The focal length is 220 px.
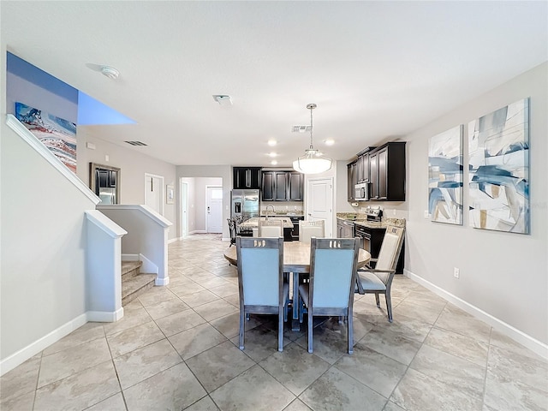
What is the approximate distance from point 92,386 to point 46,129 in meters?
2.75

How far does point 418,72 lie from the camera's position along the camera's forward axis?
2.02m

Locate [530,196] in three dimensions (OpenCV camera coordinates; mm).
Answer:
(2258, -79, 1978)

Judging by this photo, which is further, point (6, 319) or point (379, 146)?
point (379, 146)

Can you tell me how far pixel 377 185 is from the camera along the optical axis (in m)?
4.34

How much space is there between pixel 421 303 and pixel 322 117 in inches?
109

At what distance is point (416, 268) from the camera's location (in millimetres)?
3688

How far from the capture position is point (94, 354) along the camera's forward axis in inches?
74.8

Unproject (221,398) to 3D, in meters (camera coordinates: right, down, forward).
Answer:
(-0.34, 1.26, 1.46)

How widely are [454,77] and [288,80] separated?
1554 millimetres

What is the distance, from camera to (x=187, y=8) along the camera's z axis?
1382mm

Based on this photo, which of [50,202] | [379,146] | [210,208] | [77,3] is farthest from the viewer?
[210,208]

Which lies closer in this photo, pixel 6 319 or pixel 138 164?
pixel 6 319

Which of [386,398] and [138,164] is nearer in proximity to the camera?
[386,398]

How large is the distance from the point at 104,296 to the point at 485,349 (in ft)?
12.2

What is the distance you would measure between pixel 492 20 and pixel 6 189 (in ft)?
11.8

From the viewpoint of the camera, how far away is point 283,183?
742 cm

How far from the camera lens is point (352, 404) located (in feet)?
4.67

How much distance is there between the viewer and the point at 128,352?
1.93 metres

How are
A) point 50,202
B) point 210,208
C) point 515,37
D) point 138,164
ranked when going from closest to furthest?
point 515,37, point 50,202, point 138,164, point 210,208

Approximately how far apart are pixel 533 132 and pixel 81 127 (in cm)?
566

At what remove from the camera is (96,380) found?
5.29 feet

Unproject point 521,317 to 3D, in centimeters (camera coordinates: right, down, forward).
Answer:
(228, 103, 207)
